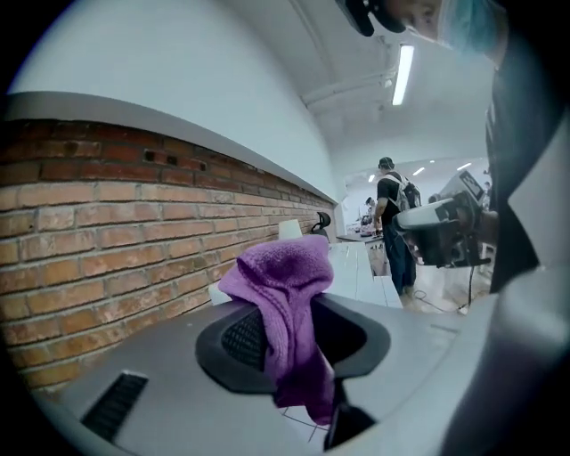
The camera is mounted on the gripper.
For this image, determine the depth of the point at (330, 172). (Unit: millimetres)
Looks like 2572 millimetres.

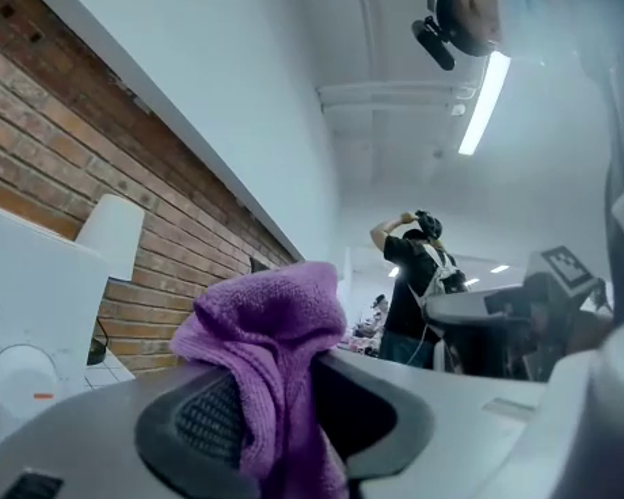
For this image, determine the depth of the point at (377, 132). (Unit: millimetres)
Looks like 2278 millimetres.

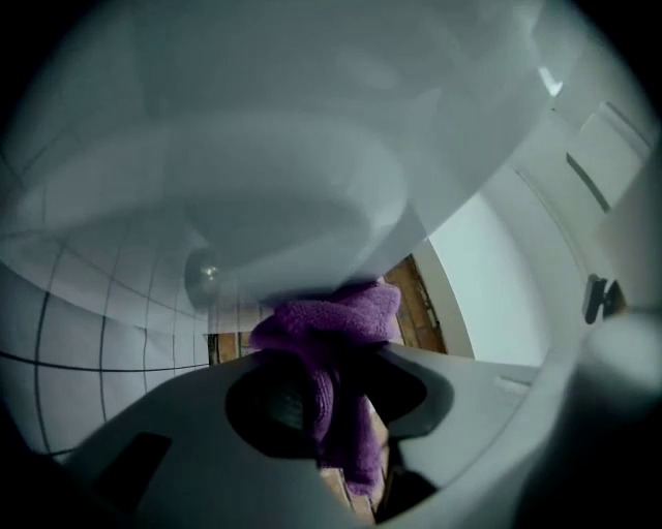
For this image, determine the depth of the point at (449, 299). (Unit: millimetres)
Looks like 423 millimetres.

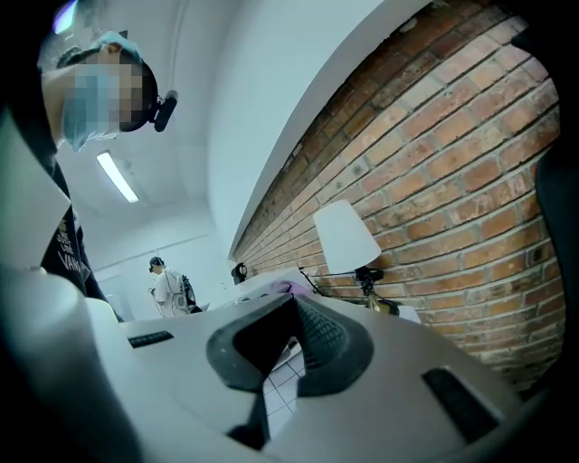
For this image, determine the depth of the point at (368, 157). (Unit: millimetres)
Looks like 347 millimetres.

